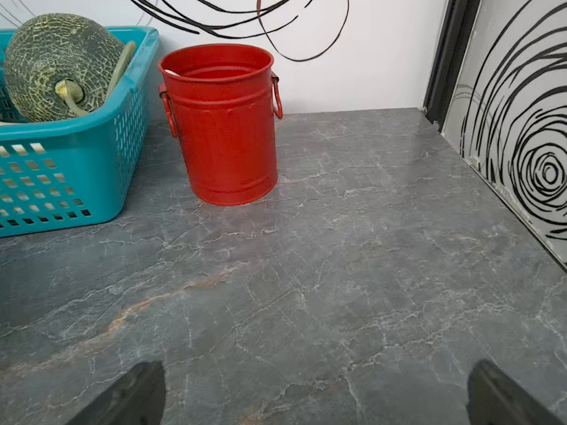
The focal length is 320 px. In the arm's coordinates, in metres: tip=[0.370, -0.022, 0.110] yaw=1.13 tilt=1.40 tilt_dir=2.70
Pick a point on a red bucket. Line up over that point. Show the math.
Red bucket: pixel (218, 167)
Where the gripper would land: below the picture
Gap right in the picture ≈ -0.089 m
Gap up in the picture ≈ 0.198 m
Picture right, in the arm's axes = (cos(yaw), sin(yaw)) = (cos(1.13), sin(1.13)) = (0.427, 0.904)
Picture up, in the arm's axes = (-sin(yaw), cos(yaw)) = (-0.904, 0.427)
Move = gap right × picture right + gap up × picture up = -0.089 × (0.427, 0.904) + 0.198 × (-0.904, 0.427) = (-0.217, 0.004) m
New position = tip + move = (0.370, -0.022) + (-0.217, 0.004) = (0.153, -0.018) m
Length of the move = √((-0.217)² + 0.004²) = 0.217 m
Lined up before moving (within 0.02 m)? 0.217 ≥ 0.02, so no
